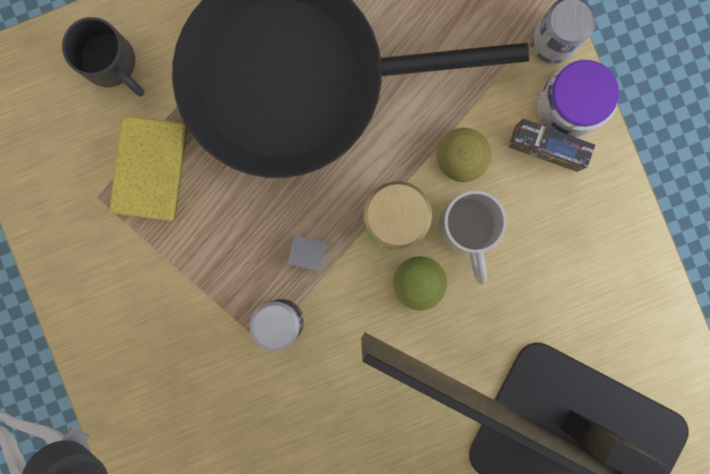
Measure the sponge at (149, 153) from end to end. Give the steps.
True size ≈ 11.3 cm
Edges: (141, 216), (154, 119)
Size in pixels = sqrt((154 - 141)^2 + (216 - 119)^2) = 98 px
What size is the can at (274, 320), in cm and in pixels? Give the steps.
True size ≈ 5.2 cm
Edges: (266, 303), (288, 346)
Size in pixels = sqrt((288 - 266)^2 + (346 - 303)^2) = 48 px
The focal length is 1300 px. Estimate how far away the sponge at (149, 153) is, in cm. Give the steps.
Distance = focal length * true size / size in pixels = 1300 * 11.3 / 98 = 149.9 cm
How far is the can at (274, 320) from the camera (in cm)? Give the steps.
Distance = focal length * true size / size in pixels = 1300 * 5.2 / 48 = 140.8 cm
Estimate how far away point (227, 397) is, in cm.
152.4
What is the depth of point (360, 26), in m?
1.496
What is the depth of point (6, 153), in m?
1.531
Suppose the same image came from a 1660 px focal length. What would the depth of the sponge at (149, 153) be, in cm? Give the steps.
Distance = focal length * true size / size in pixels = 1660 * 11.3 / 98 = 191.4 cm
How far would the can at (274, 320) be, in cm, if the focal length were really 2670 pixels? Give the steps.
Distance = focal length * true size / size in pixels = 2670 * 5.2 / 48 = 289.2 cm
